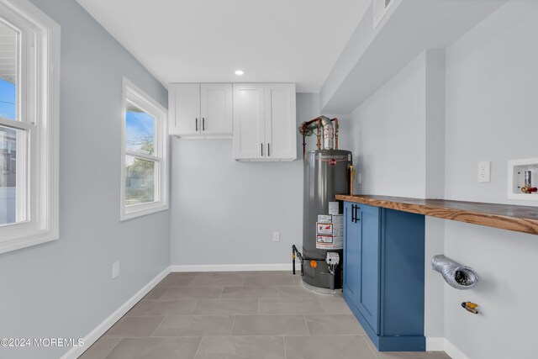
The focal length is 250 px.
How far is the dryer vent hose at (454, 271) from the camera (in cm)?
138.3
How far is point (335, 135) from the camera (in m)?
2.777
